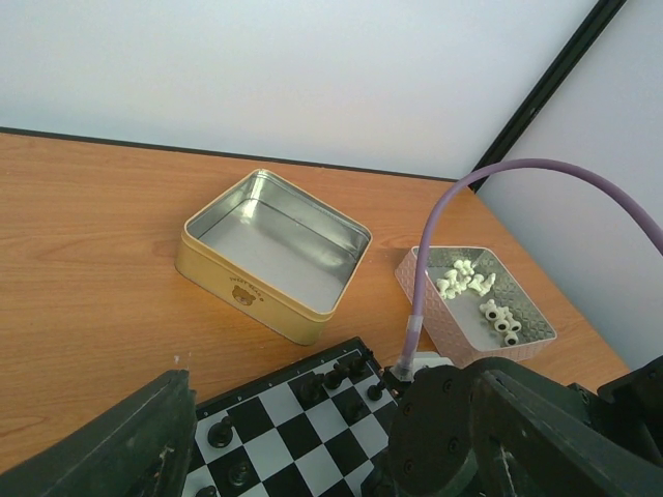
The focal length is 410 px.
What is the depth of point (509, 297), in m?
0.609
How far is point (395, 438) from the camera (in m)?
0.190
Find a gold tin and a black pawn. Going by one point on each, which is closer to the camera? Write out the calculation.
Gold tin: at (267, 247), depth ≈ 52.5 cm
Black pawn: at (220, 435), depth ≈ 31.3 cm
Compare the depths: 31.3 < 52.5
Closer to the camera: black pawn
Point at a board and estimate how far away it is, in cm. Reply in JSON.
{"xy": [303, 449], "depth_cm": 34.1}
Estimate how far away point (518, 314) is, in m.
0.594
